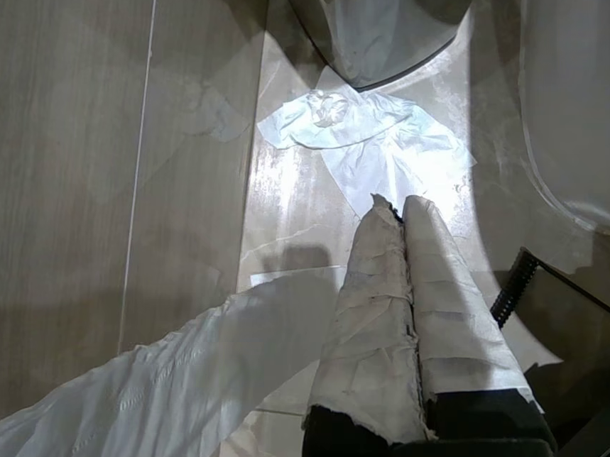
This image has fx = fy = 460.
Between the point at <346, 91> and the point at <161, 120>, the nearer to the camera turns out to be the point at <161, 120>.
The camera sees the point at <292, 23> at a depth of 599 millimetres.
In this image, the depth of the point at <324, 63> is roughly 594 millimetres.
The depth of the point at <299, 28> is 599 millimetres.
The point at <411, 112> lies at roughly 579 millimetres from the camera.
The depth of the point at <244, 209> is 615 millimetres.
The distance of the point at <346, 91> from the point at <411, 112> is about 86 millimetres.
